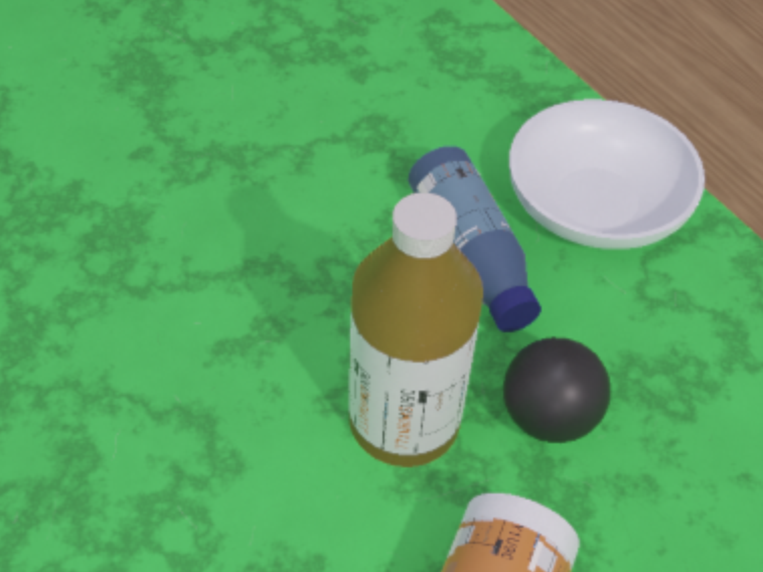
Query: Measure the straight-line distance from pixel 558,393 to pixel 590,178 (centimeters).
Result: 23.0
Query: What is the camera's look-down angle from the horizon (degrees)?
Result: 52
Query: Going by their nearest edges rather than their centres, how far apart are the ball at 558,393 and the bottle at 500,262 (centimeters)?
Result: 3.0
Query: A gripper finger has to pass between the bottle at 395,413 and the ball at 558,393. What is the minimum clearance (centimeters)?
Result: 2.2
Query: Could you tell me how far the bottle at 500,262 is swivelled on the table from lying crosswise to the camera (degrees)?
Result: 70
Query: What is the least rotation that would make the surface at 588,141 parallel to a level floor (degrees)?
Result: 30
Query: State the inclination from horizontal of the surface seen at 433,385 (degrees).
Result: 90
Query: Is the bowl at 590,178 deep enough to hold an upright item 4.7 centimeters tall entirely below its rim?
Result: No.
